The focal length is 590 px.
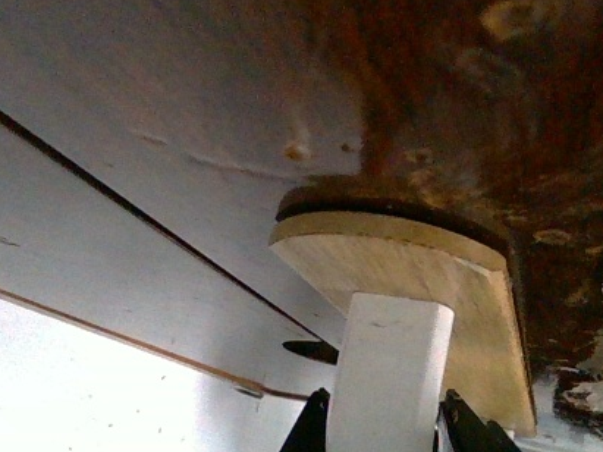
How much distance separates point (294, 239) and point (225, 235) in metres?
0.018

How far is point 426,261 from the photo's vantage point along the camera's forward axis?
0.223 ft

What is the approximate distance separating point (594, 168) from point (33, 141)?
0.063 metres

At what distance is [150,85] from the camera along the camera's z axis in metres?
0.056

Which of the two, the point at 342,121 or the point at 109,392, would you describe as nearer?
the point at 342,121

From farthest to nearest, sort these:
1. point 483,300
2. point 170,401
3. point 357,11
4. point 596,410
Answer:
1. point 170,401
2. point 596,410
3. point 483,300
4. point 357,11

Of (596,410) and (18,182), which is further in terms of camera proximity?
(596,410)

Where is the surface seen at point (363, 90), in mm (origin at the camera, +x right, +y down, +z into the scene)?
(5, -11, 48)

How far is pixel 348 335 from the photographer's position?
0.265 ft

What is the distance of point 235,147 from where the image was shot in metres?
0.063

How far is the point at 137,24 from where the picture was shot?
0.048m

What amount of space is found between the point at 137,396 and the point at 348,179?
223 mm

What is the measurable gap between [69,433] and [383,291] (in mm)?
187

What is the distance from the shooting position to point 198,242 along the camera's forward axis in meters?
0.093

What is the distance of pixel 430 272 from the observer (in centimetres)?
7.0

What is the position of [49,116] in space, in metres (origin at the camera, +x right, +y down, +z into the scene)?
(-0.028, -0.012, 0.067)

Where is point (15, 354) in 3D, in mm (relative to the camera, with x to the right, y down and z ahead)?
(-98, 44, 199)

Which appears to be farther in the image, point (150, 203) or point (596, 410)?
point (596, 410)

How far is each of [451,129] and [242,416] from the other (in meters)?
0.315

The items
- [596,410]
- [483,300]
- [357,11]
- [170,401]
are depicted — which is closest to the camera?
[357,11]

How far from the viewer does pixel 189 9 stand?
1.76 inches

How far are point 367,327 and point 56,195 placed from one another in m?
0.050

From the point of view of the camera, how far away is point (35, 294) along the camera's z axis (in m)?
0.175
